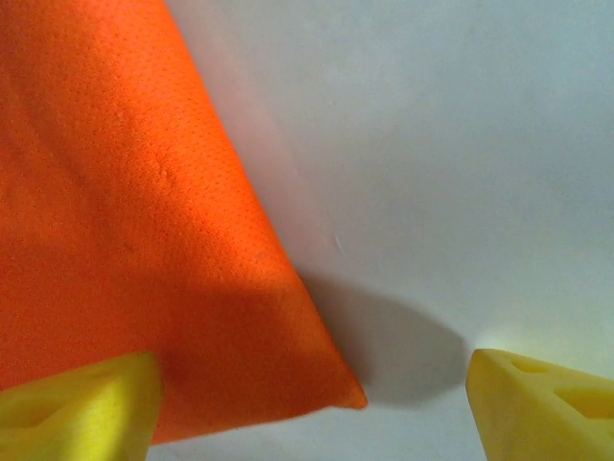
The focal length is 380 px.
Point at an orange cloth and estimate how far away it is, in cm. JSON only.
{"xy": [139, 244], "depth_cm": 9.7}
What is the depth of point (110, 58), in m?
0.081
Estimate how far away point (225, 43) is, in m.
0.087
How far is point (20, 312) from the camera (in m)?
0.115
